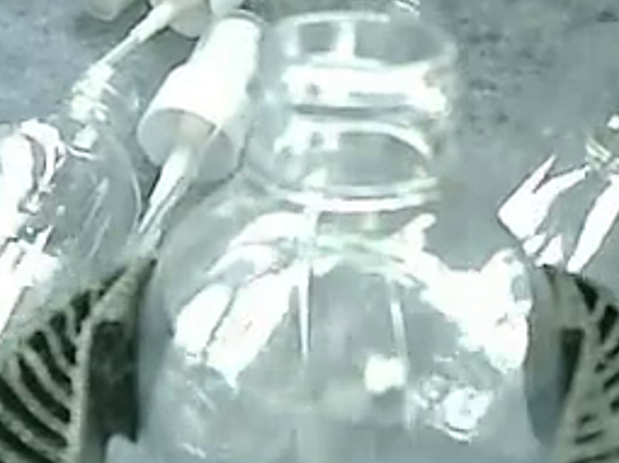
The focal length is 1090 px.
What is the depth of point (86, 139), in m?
0.26
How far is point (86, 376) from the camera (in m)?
0.10
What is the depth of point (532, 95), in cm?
26.4
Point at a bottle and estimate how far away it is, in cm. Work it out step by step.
Position in the image: (341, 456)
Opposite edges: (141, 330), (525, 336)
Size in the image = √((525 − 141)² + (336 − 330)²) = 384 px
Physical size ≈ 4.0 cm
Distance = focal length × physical size / size in the image = 1090 × 4.0 / 384 = 11.4 cm
